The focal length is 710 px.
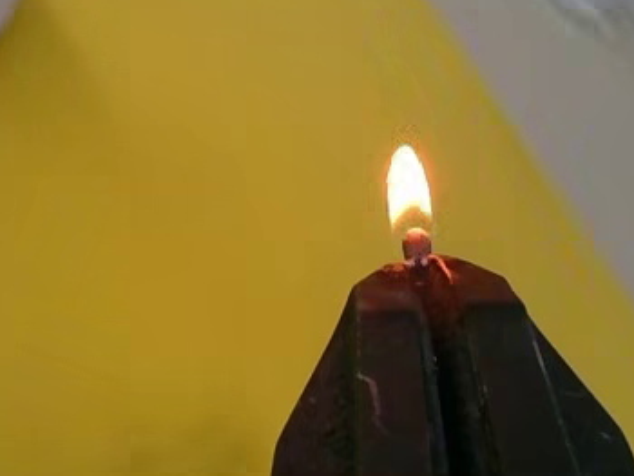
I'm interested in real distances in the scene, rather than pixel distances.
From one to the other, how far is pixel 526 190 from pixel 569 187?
62mm

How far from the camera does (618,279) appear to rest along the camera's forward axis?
0.364 meters

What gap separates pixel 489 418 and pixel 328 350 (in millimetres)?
20

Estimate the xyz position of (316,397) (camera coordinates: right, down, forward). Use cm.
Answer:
(0.0, 1.6, 7.1)

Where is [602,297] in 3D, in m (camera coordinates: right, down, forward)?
(0.134, 0.028, 0.325)

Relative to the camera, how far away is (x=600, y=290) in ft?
1.069

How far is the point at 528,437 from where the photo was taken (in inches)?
2.47

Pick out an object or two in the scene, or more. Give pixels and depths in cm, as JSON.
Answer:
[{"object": "burning match", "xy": [415, 241], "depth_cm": 10.1}]

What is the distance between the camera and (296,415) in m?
0.070

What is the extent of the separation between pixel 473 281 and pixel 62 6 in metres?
0.203

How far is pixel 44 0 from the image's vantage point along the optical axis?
233mm

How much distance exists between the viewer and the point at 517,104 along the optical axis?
39.1 centimetres

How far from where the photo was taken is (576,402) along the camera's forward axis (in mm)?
69

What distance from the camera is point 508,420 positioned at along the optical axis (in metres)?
0.064
